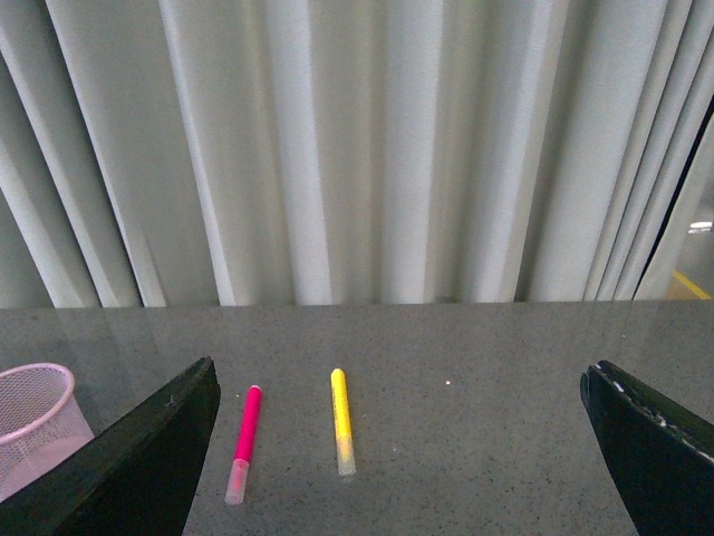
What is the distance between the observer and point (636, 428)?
0.268 feet

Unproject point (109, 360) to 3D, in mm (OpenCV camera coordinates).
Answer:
(-316, 111, 563)

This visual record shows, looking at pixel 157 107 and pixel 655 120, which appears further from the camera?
pixel 157 107

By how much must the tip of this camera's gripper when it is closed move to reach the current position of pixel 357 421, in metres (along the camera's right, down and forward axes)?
(-0.008, 0.131, 0.360)

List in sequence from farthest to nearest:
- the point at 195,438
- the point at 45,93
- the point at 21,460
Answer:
the point at 45,93 → the point at 21,460 → the point at 195,438

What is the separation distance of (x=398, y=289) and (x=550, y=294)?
0.228 meters

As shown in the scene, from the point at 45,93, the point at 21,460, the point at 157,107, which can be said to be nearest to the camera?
the point at 21,460

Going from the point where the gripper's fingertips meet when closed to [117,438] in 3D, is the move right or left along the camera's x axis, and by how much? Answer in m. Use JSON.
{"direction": "left", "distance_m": 0.047}

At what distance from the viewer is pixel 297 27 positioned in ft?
1.557

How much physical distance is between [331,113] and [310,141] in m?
0.043

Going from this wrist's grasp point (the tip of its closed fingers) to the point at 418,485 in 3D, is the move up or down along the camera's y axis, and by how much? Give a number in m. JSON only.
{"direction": "down", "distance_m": 0.167}

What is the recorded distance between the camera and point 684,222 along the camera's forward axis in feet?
1.934

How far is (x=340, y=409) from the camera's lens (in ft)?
1.530

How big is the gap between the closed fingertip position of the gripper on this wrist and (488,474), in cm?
36.1

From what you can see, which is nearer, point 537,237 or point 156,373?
point 156,373

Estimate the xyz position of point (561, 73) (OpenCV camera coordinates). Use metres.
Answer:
(0.244, -0.240, 0.528)

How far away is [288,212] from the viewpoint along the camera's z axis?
624mm

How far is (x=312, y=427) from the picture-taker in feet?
1.497

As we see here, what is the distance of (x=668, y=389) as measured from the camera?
0.496 meters

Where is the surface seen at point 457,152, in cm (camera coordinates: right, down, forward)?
(13.5, -16.3, 59.9)

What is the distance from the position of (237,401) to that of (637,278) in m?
0.583

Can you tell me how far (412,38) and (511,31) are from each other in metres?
0.113

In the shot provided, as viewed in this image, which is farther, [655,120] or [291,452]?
[655,120]

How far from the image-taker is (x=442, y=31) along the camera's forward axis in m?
0.468

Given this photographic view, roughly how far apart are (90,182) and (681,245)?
79.7 centimetres

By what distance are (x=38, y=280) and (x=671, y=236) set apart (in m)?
0.925

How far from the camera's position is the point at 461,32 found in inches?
20.33
